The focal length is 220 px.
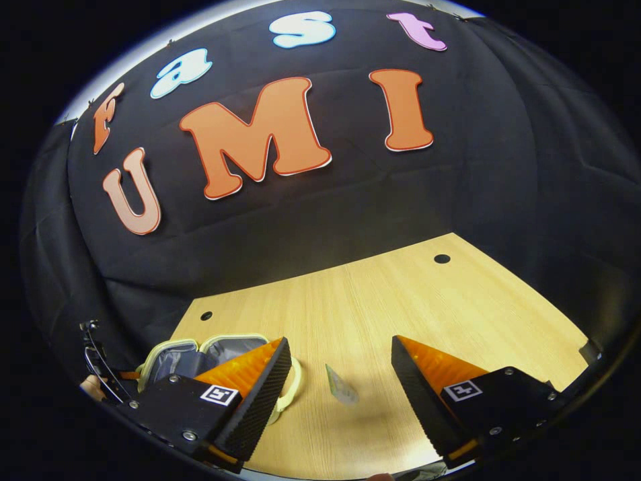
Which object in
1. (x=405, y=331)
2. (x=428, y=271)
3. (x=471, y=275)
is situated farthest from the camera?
(x=428, y=271)

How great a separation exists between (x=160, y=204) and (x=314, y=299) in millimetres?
599

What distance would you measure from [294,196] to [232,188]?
0.181 metres

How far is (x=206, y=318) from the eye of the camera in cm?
64.8

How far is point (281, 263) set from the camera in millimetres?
713

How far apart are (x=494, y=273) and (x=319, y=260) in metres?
0.563

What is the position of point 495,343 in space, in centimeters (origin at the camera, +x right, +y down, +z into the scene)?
(35.6, 23.9, 28.2)

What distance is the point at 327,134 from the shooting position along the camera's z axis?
0.498m

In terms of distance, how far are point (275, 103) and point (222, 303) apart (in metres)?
0.755

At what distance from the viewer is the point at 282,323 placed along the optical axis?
553 mm

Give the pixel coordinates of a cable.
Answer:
[108, 382]

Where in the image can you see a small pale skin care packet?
(341,386)

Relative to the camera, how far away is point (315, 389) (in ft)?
1.103

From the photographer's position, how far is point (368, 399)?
0.285 m

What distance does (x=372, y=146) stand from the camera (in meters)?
0.527

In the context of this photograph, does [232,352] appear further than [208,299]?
No

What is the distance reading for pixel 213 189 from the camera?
0.544 m

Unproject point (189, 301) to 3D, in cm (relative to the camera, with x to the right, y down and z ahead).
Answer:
(-55.8, 28.2, 75.5)

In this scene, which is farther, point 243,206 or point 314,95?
point 243,206
